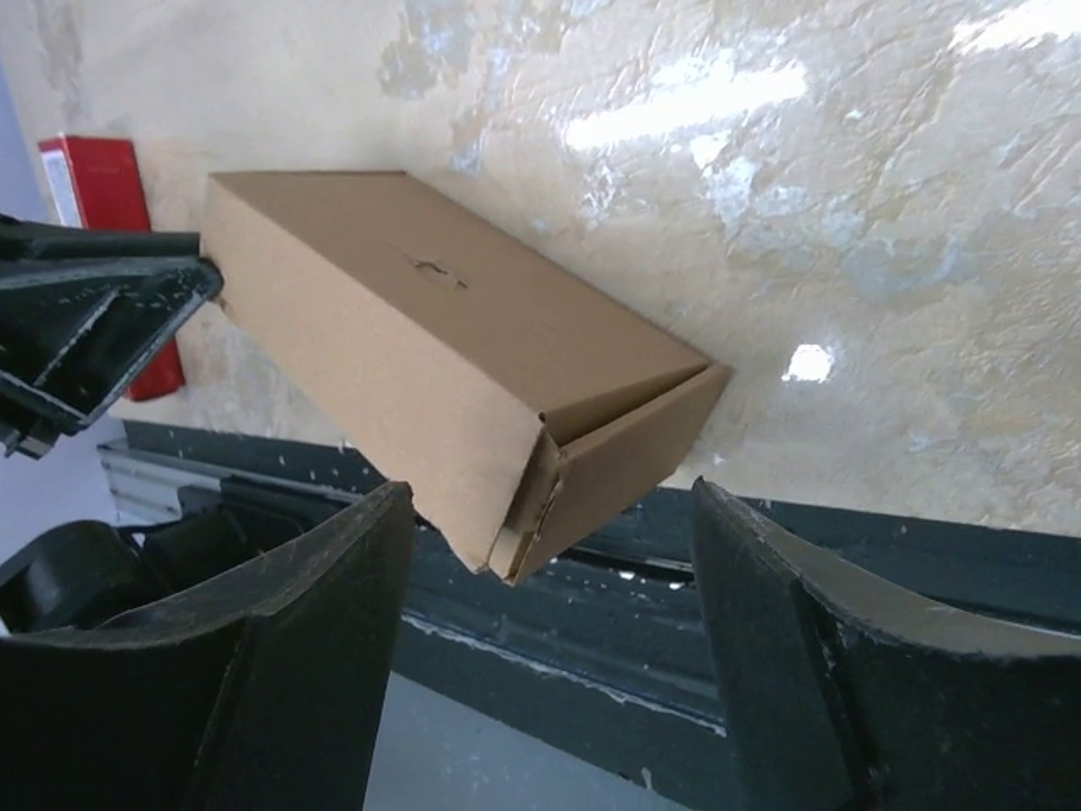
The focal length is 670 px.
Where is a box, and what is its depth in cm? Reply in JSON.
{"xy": [531, 406], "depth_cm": 16.1}
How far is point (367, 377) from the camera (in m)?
0.205
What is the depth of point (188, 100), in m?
0.407
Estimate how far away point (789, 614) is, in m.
0.086
